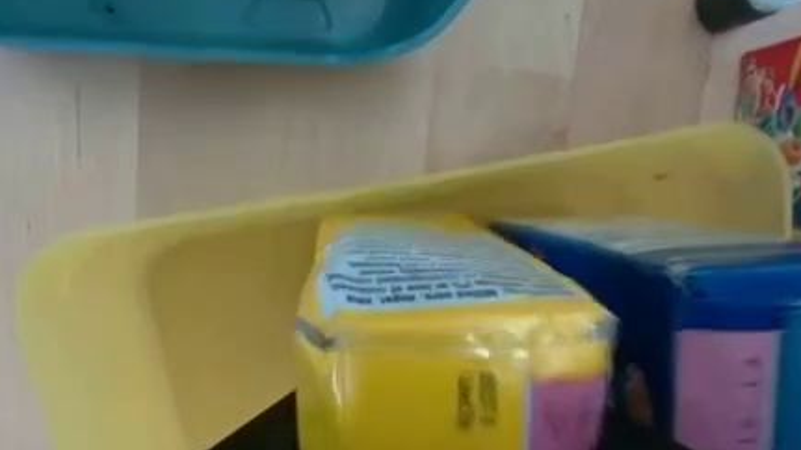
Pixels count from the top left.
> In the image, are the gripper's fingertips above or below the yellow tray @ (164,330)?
Below.
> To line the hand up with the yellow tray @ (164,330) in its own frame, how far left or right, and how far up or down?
Left 8 centimeters and down 2 centimeters.
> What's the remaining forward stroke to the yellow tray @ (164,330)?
9 centimeters.
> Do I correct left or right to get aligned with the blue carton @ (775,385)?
Right.
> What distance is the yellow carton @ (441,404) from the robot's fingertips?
4 centimeters.
